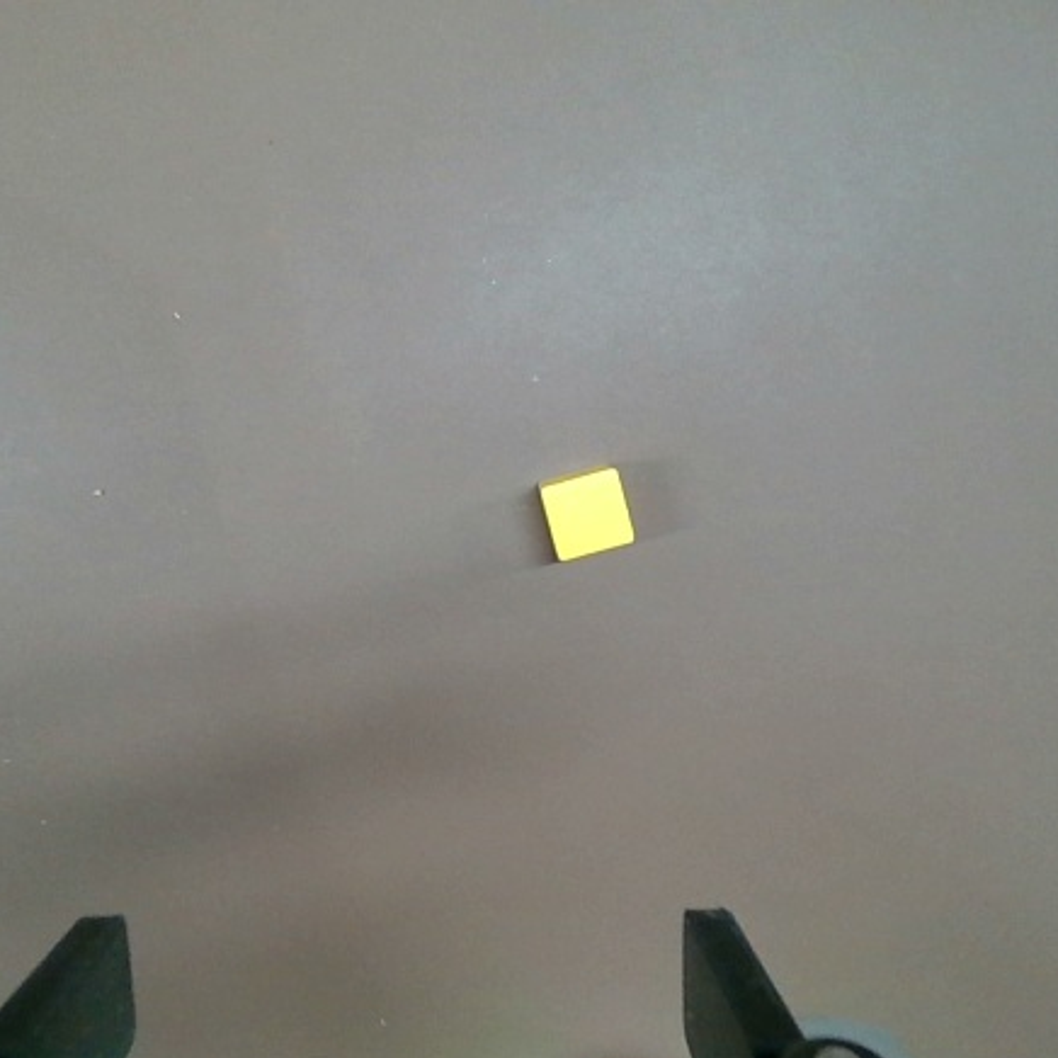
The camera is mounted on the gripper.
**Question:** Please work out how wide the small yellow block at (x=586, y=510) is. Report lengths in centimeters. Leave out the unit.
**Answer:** 5

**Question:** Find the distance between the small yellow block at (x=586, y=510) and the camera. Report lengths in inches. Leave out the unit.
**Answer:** 24

